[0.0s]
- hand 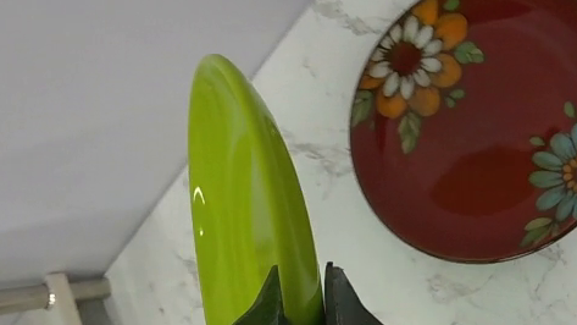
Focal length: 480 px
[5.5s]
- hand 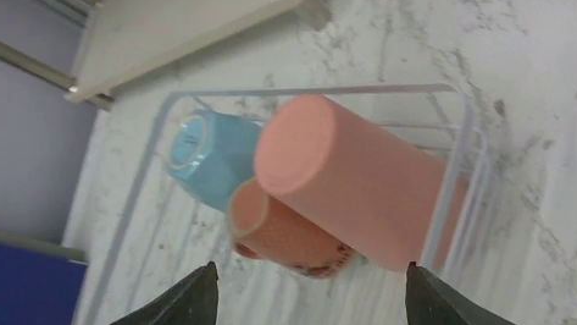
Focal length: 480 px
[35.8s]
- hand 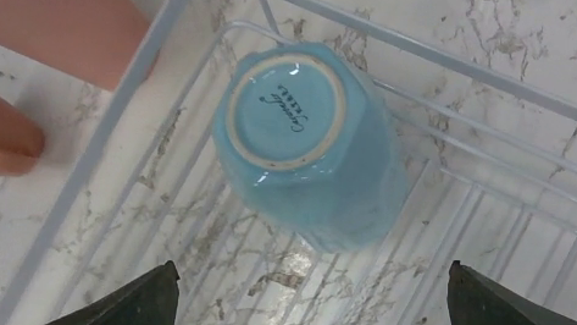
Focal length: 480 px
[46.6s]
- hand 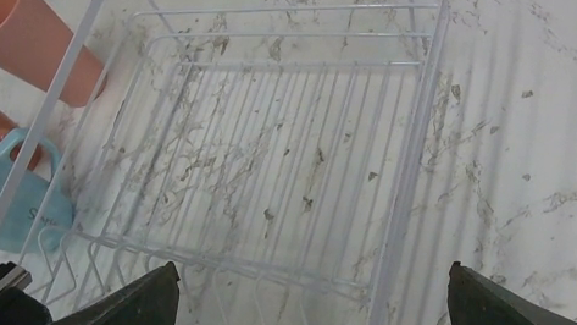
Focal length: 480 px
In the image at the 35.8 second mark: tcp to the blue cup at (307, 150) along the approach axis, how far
4.9 centimetres.
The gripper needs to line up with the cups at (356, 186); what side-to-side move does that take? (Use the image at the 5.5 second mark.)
2.4 centimetres right.
